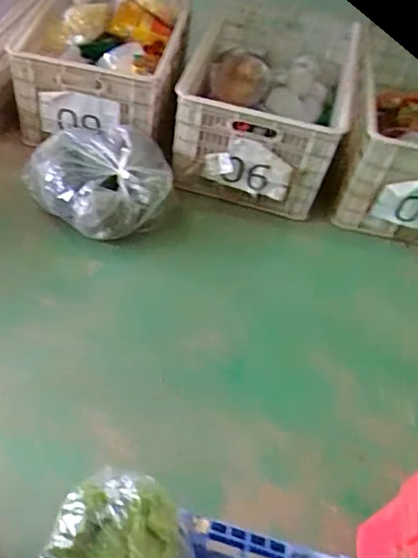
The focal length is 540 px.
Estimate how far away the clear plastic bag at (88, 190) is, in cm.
130.4
